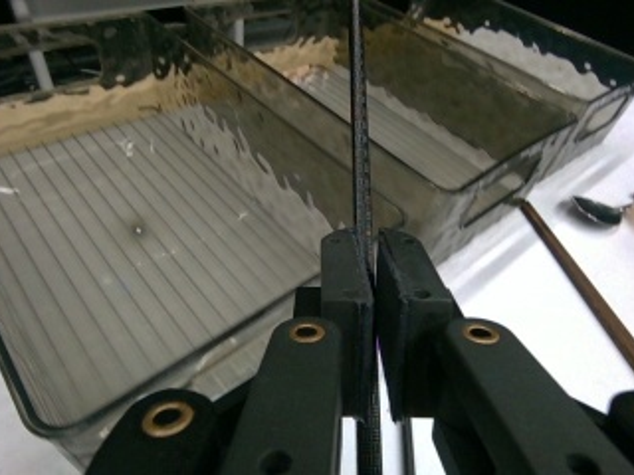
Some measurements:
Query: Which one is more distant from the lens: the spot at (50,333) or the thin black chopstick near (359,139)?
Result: the spot at (50,333)
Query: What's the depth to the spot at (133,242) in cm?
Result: about 25.5 cm
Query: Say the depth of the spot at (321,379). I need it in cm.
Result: about 6.0 cm
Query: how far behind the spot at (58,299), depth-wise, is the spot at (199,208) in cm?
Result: about 5.6 cm
